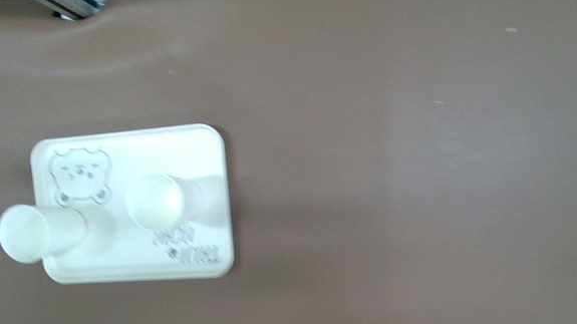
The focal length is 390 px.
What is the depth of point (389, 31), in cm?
52.0
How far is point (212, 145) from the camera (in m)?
0.56
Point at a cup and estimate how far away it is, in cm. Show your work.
Location: (34, 232)
Opposite edges: (43, 207), (43, 257)
Span in pixels = 257 - 207 = 50 px
Physical span ≈ 6.8 cm
Depth = focal length · physical span / span in pixels = 390 · 6.8 / 50 = 53.0 cm
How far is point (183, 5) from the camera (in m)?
0.56
